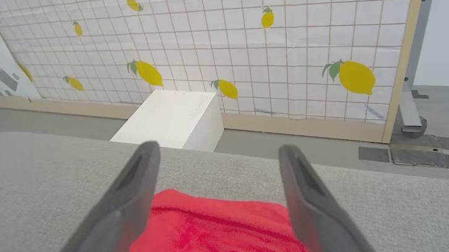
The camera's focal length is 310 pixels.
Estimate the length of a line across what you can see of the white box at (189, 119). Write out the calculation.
Physical size: about 26.5 cm
Edges: (133, 114), (222, 123)
Size in the image = sqrt((222 - 133)^2 + (123 - 114)^2) = 89 px
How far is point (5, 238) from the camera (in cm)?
31.6
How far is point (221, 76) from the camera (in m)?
0.855
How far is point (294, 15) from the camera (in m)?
0.680
